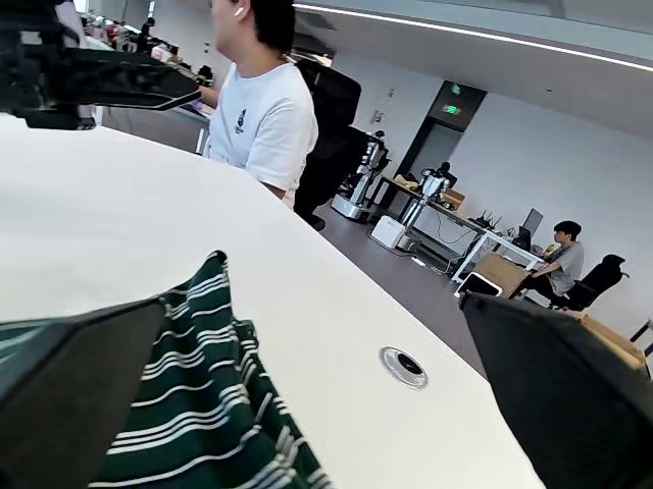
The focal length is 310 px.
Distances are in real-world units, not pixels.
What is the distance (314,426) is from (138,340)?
0.607 ft

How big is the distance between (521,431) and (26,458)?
3.76 inches

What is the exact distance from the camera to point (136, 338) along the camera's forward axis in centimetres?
7.7

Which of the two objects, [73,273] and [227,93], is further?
[227,93]

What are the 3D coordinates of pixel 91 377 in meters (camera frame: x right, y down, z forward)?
(-0.046, 0.022, 0.062)

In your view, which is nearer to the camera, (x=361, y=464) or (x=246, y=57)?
(x=361, y=464)

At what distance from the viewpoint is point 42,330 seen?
0.197 ft

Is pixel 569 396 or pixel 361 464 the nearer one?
pixel 569 396

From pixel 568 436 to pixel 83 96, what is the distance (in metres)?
0.326

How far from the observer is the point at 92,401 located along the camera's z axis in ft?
0.203

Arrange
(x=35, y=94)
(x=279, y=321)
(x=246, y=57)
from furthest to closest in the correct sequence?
(x=246, y=57) → (x=279, y=321) → (x=35, y=94)

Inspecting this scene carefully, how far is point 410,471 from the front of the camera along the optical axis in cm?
23.7

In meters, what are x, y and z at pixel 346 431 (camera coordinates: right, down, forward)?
(0.018, 0.126, 0.240)

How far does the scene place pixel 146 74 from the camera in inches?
9.27

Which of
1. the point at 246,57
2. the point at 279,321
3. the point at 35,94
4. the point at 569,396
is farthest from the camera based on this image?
the point at 246,57

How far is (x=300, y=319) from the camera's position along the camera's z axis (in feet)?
1.126

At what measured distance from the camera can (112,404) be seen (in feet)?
0.222

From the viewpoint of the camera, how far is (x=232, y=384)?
0.689 ft

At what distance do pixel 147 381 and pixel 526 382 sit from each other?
207 mm

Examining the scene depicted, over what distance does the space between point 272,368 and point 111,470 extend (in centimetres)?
12.4

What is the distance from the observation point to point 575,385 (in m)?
0.057

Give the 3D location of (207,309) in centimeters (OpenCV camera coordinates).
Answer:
(-9.9, 3.5, 26.6)

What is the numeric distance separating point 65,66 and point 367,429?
0.356 metres
